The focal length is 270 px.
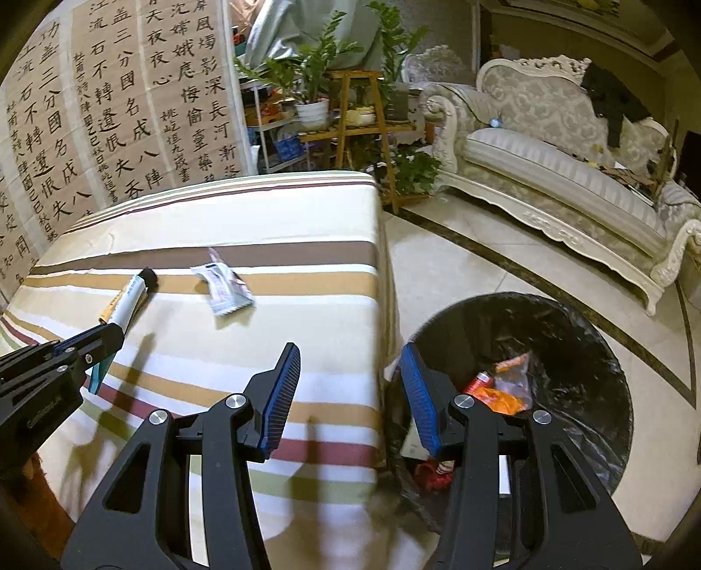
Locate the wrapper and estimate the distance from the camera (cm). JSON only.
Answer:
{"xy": [223, 287], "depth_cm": 18.0}

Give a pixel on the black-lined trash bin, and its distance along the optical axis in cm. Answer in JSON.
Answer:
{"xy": [569, 333], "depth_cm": 24.0}

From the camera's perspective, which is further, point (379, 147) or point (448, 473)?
point (379, 147)

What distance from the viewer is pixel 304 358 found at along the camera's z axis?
0.498ft

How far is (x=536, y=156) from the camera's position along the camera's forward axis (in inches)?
39.58

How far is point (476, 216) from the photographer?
1.406 m

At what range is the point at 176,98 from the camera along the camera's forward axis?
64.2 centimetres

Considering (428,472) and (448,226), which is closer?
(428,472)

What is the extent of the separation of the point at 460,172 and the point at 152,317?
1.584m

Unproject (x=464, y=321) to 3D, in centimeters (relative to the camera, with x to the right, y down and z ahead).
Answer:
(12.2, 4.0, 27.2)

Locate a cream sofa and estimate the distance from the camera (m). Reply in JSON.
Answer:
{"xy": [560, 175], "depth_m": 0.927}

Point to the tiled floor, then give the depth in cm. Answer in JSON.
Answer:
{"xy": [460, 262], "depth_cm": 115.2}

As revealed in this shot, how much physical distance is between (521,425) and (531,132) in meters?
2.008

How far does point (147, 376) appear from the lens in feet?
0.457

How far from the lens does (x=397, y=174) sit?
52.88 inches

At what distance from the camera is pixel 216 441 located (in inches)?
2.23

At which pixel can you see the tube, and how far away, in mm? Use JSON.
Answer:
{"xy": [129, 302], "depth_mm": 149}

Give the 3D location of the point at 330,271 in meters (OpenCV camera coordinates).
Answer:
(-0.016, -0.009, 0.204)

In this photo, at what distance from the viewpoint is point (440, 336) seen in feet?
0.855

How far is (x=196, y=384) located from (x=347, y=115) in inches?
48.48

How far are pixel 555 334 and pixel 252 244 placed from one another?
1.165 feet

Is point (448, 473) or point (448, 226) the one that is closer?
point (448, 473)
